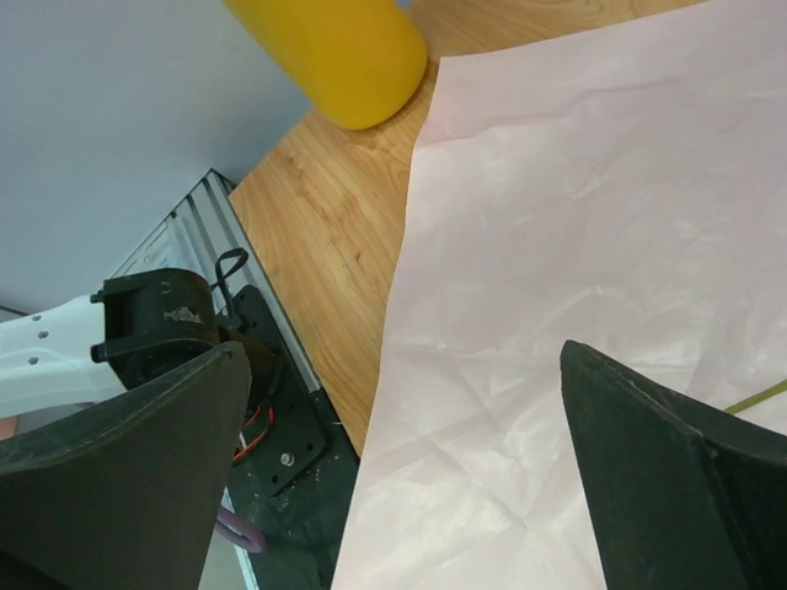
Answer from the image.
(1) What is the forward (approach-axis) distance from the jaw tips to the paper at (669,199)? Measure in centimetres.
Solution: Still 18.0 cm.
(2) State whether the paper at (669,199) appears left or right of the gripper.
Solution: right
